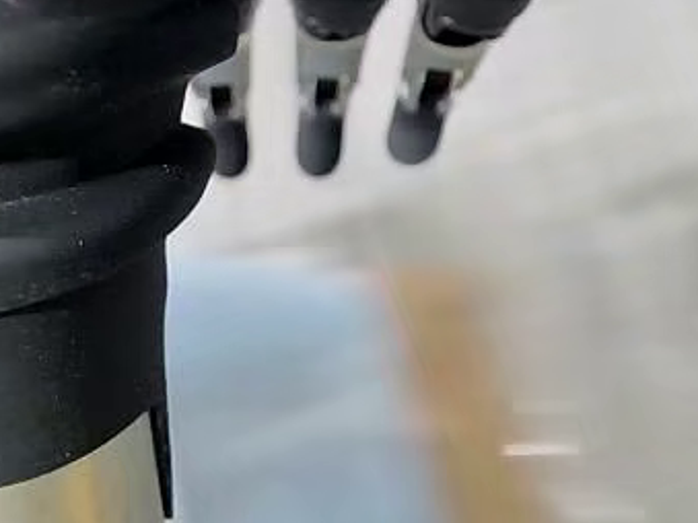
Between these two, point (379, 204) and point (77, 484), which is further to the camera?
point (379, 204)

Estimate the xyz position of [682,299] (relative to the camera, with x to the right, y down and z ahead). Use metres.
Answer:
(0.277, 0.031, 0.592)

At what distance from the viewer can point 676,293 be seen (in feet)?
1.95

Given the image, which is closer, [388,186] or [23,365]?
[23,365]

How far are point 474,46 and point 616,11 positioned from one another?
0.53 metres

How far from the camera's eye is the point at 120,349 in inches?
2.92

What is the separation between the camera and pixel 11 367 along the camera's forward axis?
0.209 feet

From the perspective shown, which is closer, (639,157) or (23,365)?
(23,365)

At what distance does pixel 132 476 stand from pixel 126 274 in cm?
3.1

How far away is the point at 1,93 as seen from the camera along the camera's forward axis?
0.05 m

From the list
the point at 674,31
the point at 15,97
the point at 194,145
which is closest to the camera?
the point at 15,97

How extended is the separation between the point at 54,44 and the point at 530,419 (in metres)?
0.67

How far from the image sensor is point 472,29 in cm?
13.3

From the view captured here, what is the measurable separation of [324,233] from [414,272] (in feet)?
0.43

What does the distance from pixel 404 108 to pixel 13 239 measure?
0.467ft

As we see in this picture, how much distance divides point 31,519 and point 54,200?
43mm

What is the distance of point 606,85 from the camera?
611 millimetres

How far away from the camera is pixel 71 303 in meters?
0.07

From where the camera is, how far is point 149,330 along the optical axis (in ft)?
0.26

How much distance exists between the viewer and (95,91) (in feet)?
0.17

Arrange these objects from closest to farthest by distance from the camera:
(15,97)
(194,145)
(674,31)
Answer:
(15,97) → (194,145) → (674,31)

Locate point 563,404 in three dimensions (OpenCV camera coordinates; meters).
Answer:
(0.199, 0.136, 0.649)

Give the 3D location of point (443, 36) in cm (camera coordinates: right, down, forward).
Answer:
(2.0, -4.9, 14.0)
